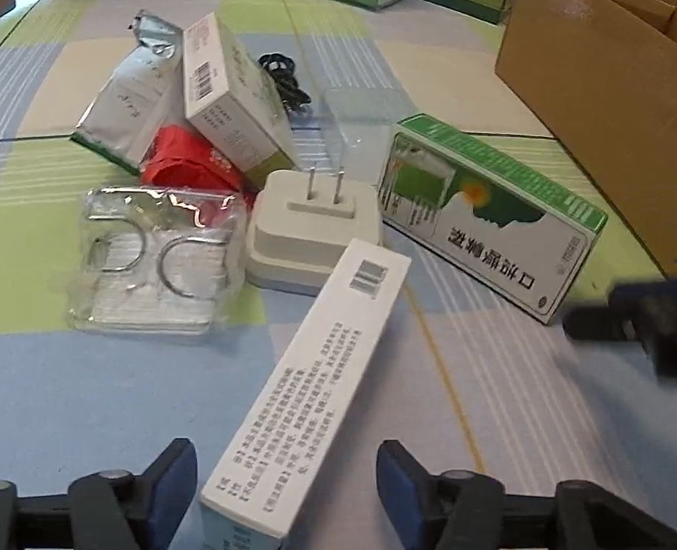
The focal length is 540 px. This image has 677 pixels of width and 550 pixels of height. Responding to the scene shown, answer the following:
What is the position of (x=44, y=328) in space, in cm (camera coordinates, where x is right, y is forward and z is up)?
(-12.6, 20.9, -2.1)

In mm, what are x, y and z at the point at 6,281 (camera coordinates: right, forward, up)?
(-157, 223, -1)

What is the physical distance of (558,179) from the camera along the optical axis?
14.88 inches

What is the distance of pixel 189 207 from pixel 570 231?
172 millimetres

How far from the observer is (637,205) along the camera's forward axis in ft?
1.107

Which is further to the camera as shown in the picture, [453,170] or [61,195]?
[61,195]

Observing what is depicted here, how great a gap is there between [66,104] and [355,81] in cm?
22.7

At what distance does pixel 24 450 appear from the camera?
0.548 feet

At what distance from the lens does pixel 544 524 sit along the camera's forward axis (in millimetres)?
88

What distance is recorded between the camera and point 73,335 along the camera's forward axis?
21.0 centimetres

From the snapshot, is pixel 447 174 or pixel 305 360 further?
pixel 447 174

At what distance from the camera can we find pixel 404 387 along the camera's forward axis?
0.220 metres

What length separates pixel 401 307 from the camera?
253 mm

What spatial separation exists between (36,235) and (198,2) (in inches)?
15.65

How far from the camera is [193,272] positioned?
22.0 centimetres

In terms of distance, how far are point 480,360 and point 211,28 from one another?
24.8 cm

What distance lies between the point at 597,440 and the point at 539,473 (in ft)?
0.127

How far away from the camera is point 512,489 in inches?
7.55

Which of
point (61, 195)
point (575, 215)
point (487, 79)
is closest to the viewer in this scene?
point (575, 215)

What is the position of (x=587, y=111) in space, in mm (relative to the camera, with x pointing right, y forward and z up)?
(194, 378, 128)

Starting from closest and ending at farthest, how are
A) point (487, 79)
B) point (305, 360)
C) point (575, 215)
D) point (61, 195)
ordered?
point (305, 360) → point (575, 215) → point (61, 195) → point (487, 79)

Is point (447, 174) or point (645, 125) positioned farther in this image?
point (645, 125)

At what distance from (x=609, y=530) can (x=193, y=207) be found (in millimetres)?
212
